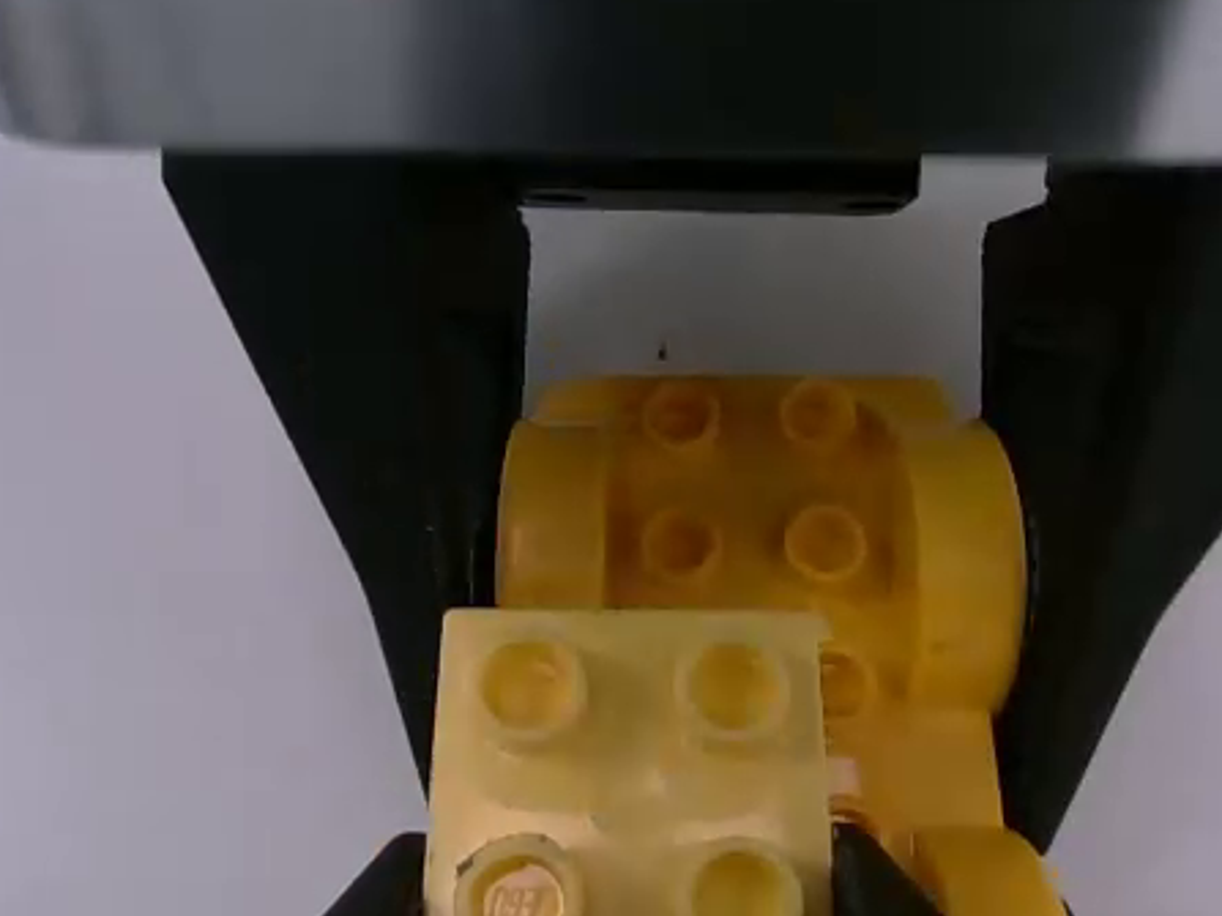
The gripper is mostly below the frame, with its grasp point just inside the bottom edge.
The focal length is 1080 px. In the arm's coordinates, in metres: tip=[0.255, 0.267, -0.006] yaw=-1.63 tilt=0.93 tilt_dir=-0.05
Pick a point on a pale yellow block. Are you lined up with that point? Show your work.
Pale yellow block: pixel (635, 761)
Going straight down, the gripper lands at: (626, 889)
Error right in the picture ≈ 0.001 m
Error up in the picture ≈ 0.008 m
Picture right, in the arm's axes = (cos(yaw), sin(yaw)) = (cos(-1.63), sin(-1.63)) = (-0.059, -0.998)
Picture up, in the arm's axes = (-sin(yaw), cos(yaw)) = (0.998, -0.059)
Move = error right × picture right + error up × picture up = 0.001 × (-0.059, -0.998) + 0.008 × (0.998, -0.059) = (0.008, -0.001) m
New position = tip + move = (0.255, 0.267) + (0.008, -0.001) = (0.263, 0.266) m
Length of the move = √(0.008² + (-0.001)²) = 0.008 m
Lined up (within 0.02 m)? 0.008 < 0.02, so yes
